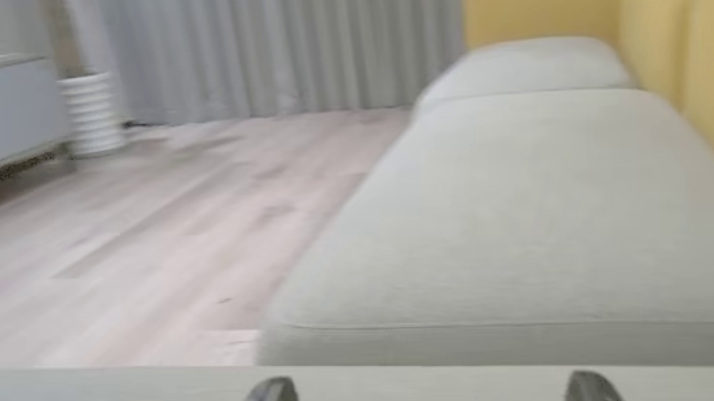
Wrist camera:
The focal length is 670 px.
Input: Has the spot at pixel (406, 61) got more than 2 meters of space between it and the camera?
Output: Yes.
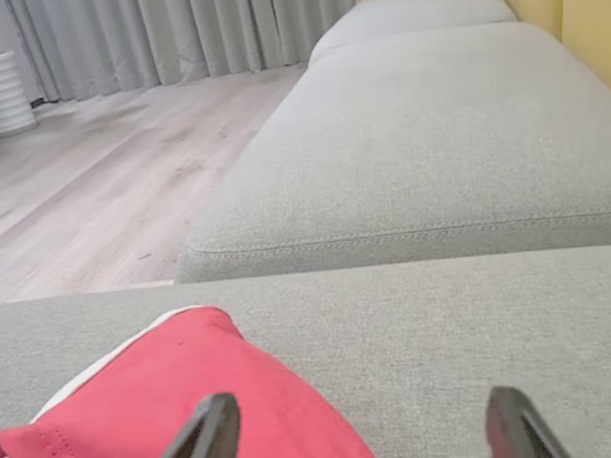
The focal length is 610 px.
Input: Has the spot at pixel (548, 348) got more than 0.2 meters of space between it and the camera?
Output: Yes.
